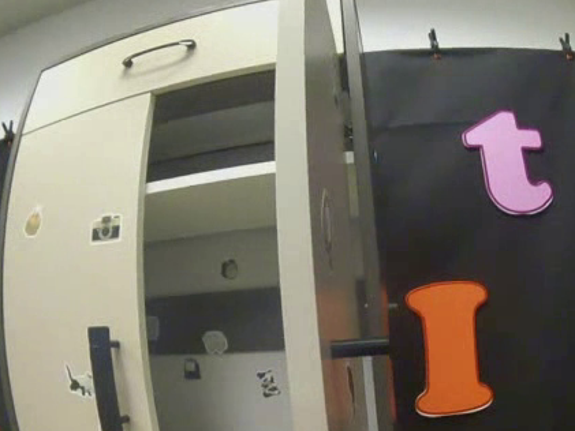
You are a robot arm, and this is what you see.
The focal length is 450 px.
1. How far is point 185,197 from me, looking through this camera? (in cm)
56.4 cm.
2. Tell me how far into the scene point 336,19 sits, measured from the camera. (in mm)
552 mm.
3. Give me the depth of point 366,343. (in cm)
20.4 cm.
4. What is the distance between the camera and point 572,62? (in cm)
97.1 cm.
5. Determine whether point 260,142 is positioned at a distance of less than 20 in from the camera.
No.
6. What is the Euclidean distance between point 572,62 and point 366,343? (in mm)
1212 mm.
